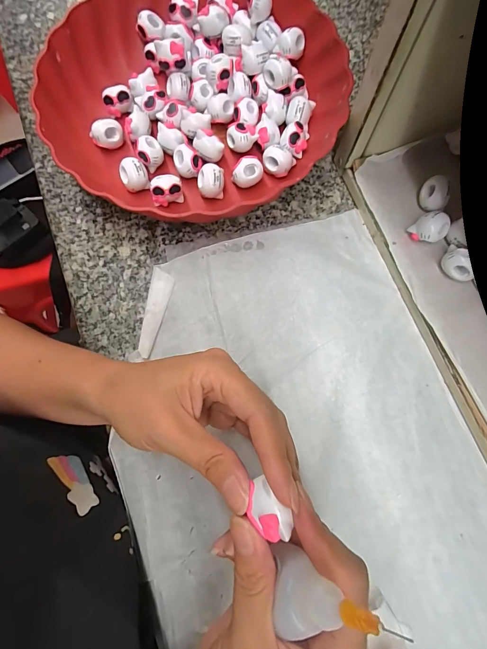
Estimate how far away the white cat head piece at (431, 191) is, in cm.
25.2
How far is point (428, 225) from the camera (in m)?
0.235
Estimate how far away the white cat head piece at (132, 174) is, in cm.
27.8
